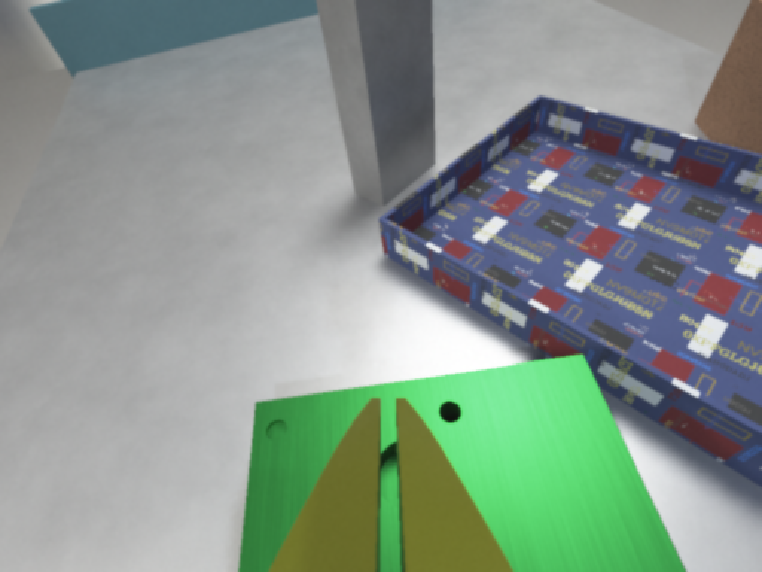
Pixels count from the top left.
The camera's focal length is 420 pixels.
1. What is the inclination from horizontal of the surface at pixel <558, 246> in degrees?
0
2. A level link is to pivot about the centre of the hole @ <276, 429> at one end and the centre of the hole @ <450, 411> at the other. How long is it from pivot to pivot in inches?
4
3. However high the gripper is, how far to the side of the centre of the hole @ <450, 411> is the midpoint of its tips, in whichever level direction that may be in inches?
2
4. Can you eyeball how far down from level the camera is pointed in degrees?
49
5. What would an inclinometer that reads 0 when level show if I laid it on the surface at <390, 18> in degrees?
90
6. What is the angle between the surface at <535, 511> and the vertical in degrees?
90
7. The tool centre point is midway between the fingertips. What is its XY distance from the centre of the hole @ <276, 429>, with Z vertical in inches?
3
